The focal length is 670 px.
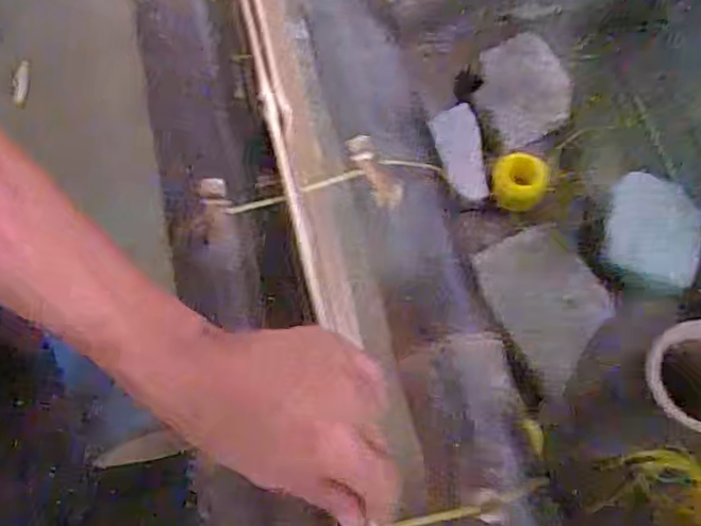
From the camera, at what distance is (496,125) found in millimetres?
1395

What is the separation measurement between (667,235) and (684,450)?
0.645m

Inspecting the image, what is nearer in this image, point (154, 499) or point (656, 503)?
point (154, 499)

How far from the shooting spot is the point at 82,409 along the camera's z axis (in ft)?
1.002

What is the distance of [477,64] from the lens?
1401 mm

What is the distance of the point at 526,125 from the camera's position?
4.528ft

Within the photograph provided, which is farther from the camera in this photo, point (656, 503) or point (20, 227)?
point (656, 503)

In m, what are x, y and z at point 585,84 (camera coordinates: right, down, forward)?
(0.473, -0.358, 1.353)

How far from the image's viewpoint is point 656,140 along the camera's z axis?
1306mm

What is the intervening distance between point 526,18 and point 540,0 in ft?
0.145

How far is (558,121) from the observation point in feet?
4.492

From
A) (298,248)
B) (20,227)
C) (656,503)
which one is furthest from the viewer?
(656,503)

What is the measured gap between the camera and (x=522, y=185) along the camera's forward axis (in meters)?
1.330

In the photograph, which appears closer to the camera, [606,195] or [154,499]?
[154,499]

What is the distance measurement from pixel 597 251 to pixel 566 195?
0.126 metres

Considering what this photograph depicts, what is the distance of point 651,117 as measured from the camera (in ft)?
4.306

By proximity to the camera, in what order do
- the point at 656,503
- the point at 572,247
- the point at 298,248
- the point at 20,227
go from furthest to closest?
the point at 572,247 → the point at 656,503 → the point at 298,248 → the point at 20,227

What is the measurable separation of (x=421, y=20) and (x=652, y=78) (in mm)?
468

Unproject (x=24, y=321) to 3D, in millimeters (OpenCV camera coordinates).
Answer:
(-145, 26, 298)

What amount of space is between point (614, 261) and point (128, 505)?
3.661 feet

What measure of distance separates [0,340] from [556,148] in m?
1.264

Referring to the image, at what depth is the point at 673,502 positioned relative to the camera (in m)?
0.682

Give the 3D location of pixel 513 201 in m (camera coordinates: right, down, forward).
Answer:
(0.320, -0.120, 1.320)
